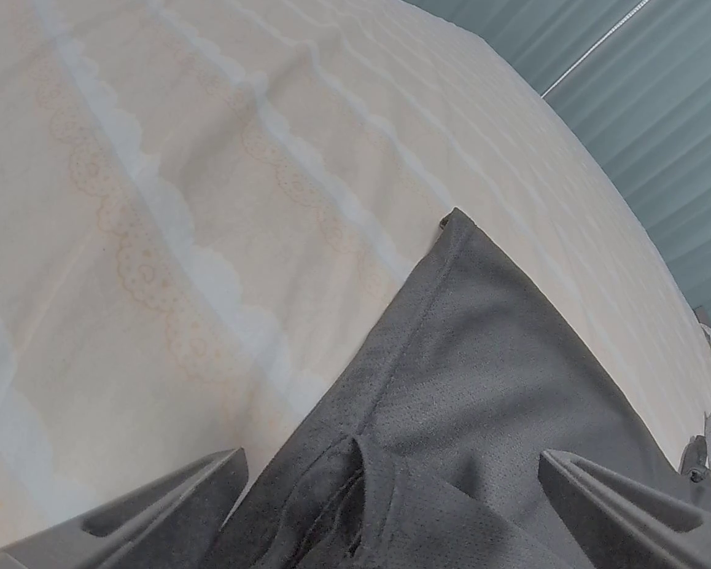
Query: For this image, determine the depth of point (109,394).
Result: 2.9 inches
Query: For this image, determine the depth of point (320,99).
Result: 7.6 inches
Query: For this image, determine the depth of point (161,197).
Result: 4.3 inches
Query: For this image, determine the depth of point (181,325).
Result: 3.7 inches
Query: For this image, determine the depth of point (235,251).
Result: 4.6 inches
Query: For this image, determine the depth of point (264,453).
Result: 3.5 inches
